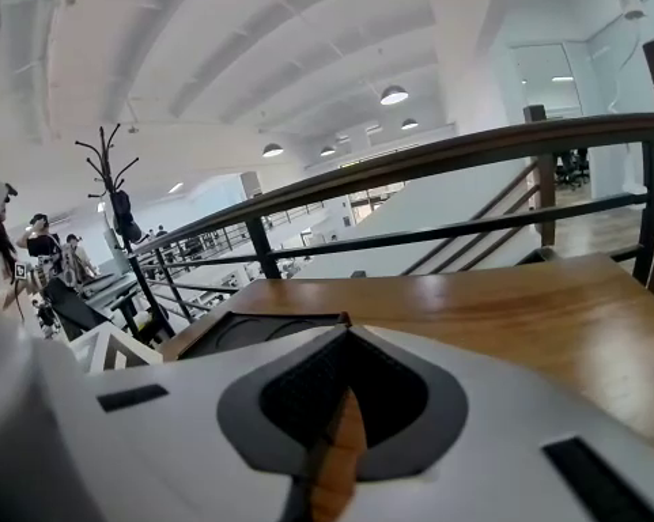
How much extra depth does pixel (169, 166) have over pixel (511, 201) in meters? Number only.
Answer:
2.74
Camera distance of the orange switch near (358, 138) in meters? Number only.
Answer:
Not found.
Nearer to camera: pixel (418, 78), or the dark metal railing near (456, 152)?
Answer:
dark metal railing near (456, 152)
